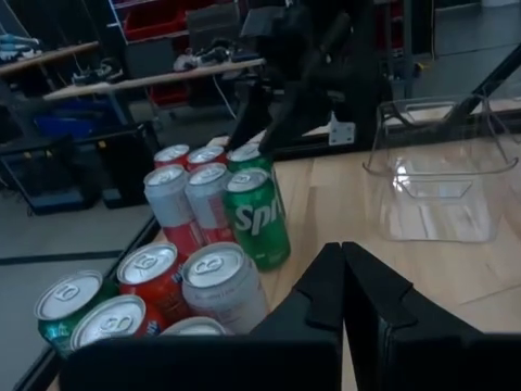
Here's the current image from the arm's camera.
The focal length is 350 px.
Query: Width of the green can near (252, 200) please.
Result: around 61 millimeters
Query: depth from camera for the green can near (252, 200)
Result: around 405 millimeters
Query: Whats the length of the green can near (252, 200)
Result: around 131 millimeters
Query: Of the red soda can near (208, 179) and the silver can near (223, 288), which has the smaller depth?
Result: the silver can
